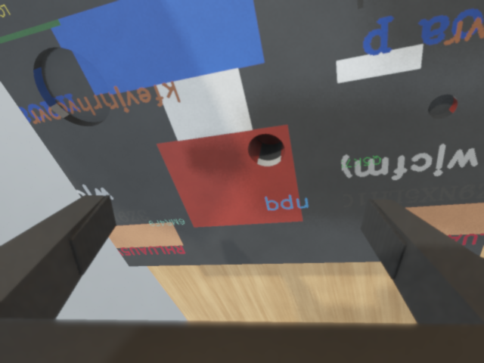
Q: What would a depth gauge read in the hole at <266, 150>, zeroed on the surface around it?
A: 0.8 inches
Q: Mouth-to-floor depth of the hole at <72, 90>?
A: 0.2 inches
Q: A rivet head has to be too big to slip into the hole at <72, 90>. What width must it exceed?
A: 1.4 inches
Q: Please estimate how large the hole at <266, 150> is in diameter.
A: 0.7 inches
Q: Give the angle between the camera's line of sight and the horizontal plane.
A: 52°
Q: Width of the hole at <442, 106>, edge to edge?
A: 0.4 inches
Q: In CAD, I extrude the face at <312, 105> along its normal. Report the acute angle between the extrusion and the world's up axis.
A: 0°
